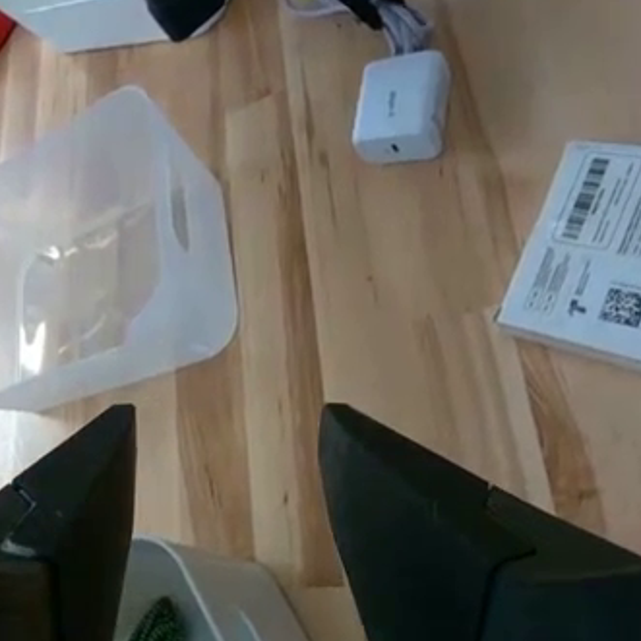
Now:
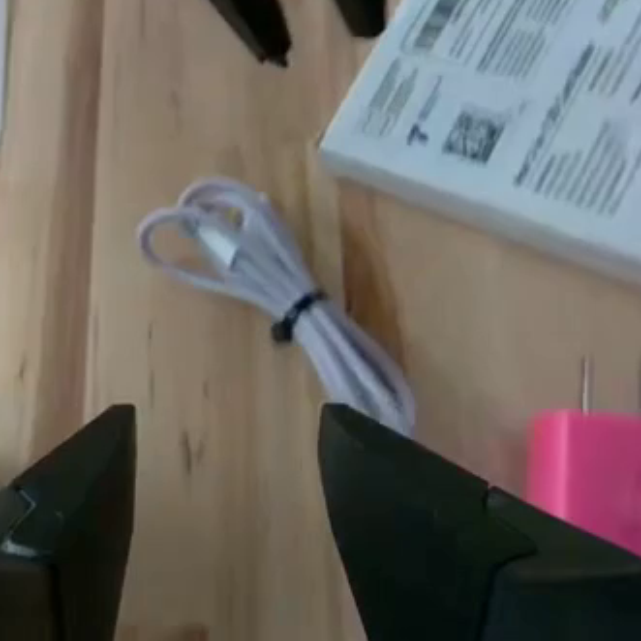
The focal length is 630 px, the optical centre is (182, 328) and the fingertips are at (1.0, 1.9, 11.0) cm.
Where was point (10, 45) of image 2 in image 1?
[233, 242]
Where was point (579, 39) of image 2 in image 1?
out of view
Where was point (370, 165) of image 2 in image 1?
[540, 332]
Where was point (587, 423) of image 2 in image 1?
out of view
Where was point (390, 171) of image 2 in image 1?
[557, 336]
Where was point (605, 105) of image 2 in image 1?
out of view
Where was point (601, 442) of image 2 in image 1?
out of view
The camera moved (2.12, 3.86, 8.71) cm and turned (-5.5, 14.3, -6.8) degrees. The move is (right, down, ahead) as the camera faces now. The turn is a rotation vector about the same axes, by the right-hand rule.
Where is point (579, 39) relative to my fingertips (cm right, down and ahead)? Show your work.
Match in image 1: out of view, so can't triangulate
Estimated depth ~ 17.4 cm
Right of the camera ~ 11.2 cm
Down from the camera ~ -8.1 cm
Offset = (right, down, depth) - fingertips = (11.2, -8.1, 17.4) - (1.0, 1.9, 11.0) = (10.2, -10.0, 6.4) cm
Would the fingertips close on that exact spot? no
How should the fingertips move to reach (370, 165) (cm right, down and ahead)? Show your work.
Match in image 1: (540, 332)
Lens distortion: small
Without the rotation = (540, 332) rotated by (5.5, -14.3, 6.8) degrees = (356, 303)
Disparity in y = 303 - 165 = 138 px
Pixels from centre = 303 - 328 = -25 px
Depth = (focal length * move down - pixels from centre * move ahead) / disparity = (630 * 3.86 - (-25) * 8.71) / 138 = (2431.8 - (-217.75)) / 138 = 2649.55 / 138 = 19.2 cm
Right of the camera = (x - centre x) * depth / focal length = (370 - 182) * 19.2 / 630 = 5.7 cm
Down from the camera = (y - centre y) * depth / focal length = (165 - 328) * 19.2 / 630 = -5.0 cm
Offset = (right, down, depth) - fingertips = (5.7, -5.0, 19.2) - (1.0, 1.9, 11.0) = (4.7, -6.9, 8.2) cm
Would the fingertips close on that exact spot? no
